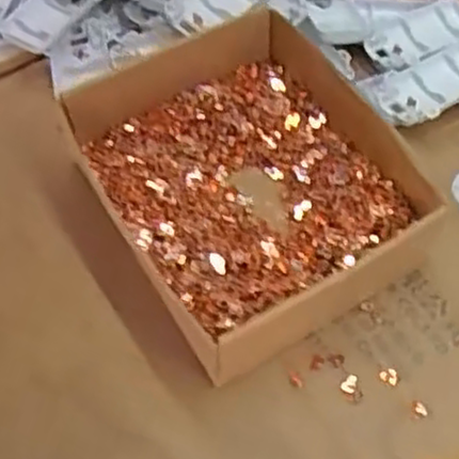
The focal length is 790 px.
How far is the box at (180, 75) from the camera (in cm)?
54.7
